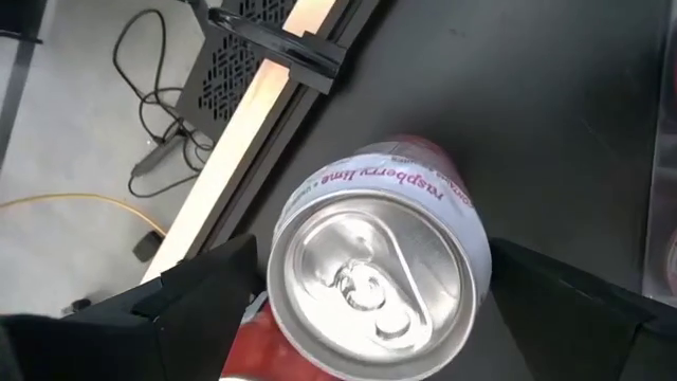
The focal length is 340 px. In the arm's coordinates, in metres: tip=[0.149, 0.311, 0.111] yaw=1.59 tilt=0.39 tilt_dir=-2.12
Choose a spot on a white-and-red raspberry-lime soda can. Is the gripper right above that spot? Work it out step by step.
White-and-red raspberry-lime soda can: at (372, 269)
Going straight down, the gripper lands at: (373, 253)
Offset right in the image ≈ 0.006 m
Offset up in the image ≈ 0.004 m
Image right, in the arm's axes = (cos(yaw), sin(yaw)) = (cos(1.59), sin(1.59)) = (-0.019, 1.000)
Image up, in the arm's axes = (-sin(yaw), cos(yaw)) = (-1.000, -0.019)
Move = offset right × image right + offset up × image up = 0.006 × (-0.019, 1.000) + 0.004 × (-1.000, -0.019) = (-0.004, 0.006) m
New position = tip + move = (0.149, 0.311) + (-0.004, 0.006) = (0.145, 0.317) m
Distance to move = √((-0.004)² + 0.006²) = 0.007 m
Lined up (within 0.02 m)? 0.007 < 0.02, so yes
